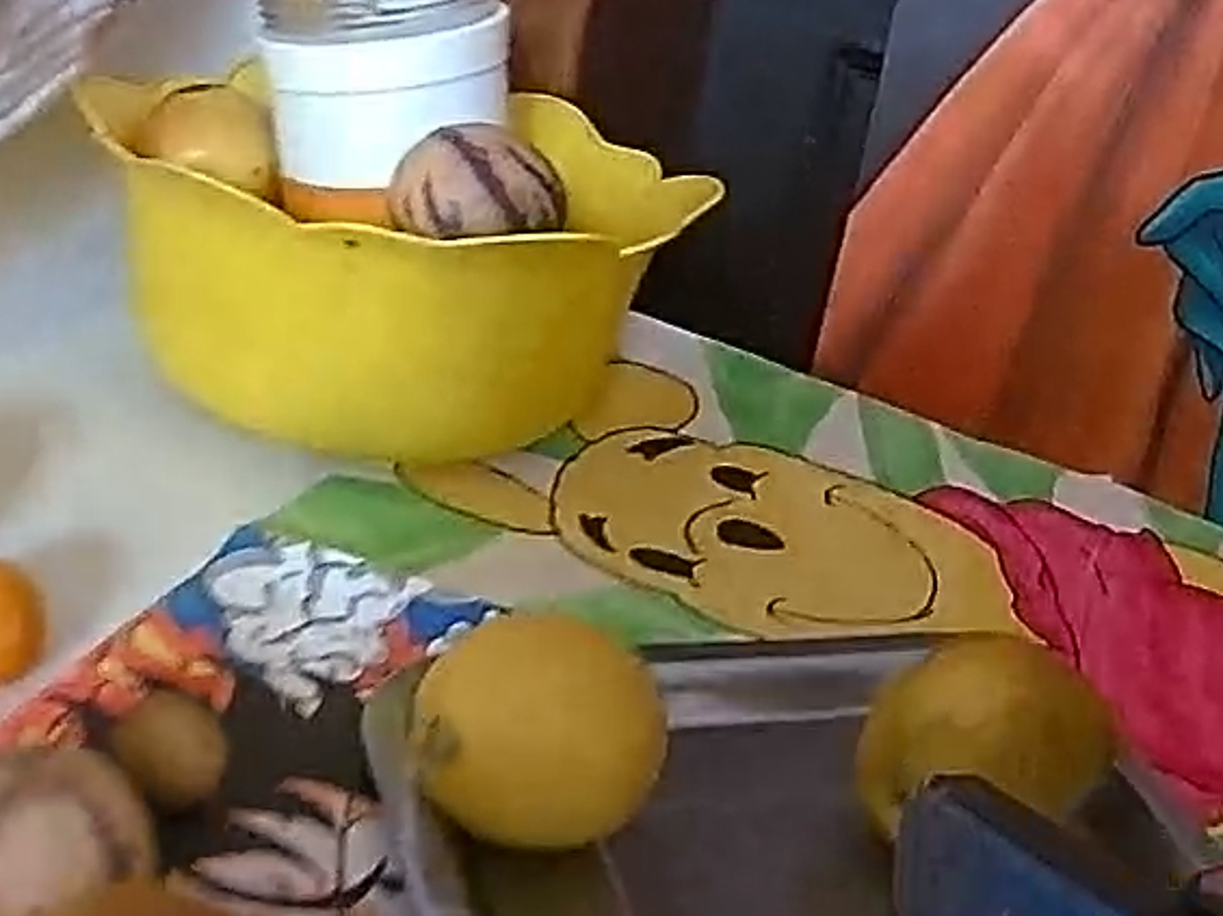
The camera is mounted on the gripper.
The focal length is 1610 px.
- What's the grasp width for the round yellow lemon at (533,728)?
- 5.7 cm
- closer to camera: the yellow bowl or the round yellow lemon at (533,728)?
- the round yellow lemon
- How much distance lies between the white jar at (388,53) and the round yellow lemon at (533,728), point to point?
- 23.2 cm
